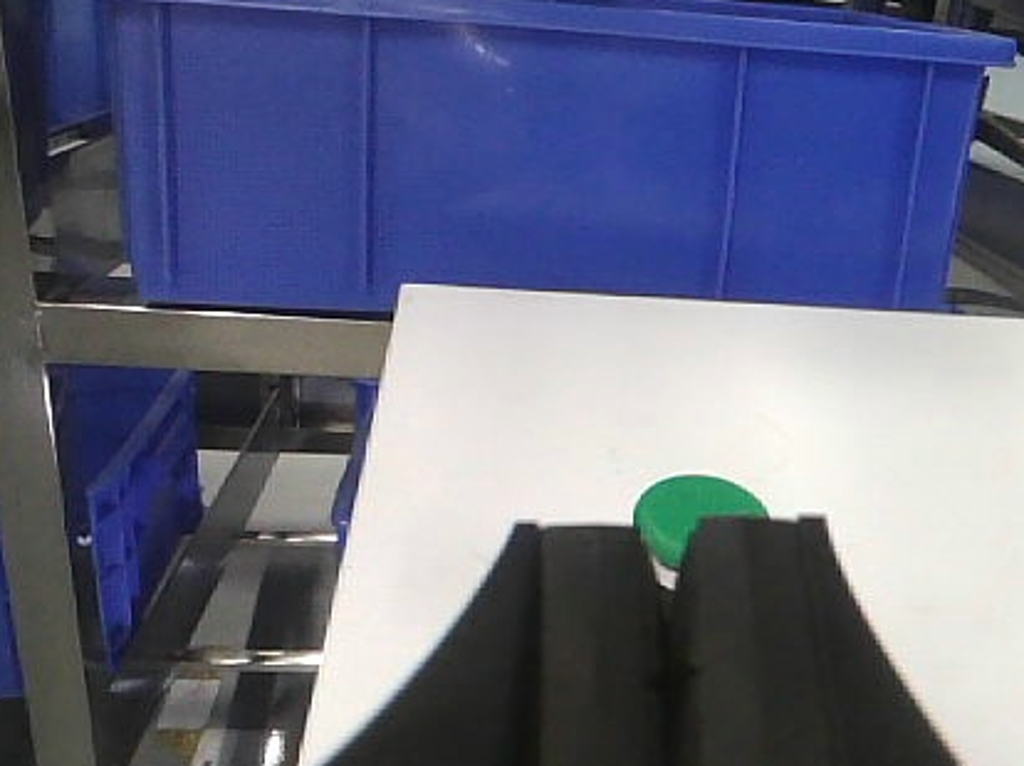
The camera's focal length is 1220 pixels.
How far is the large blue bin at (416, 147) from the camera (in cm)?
62.8
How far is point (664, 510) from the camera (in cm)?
34.1
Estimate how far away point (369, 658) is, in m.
0.366
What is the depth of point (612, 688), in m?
0.091
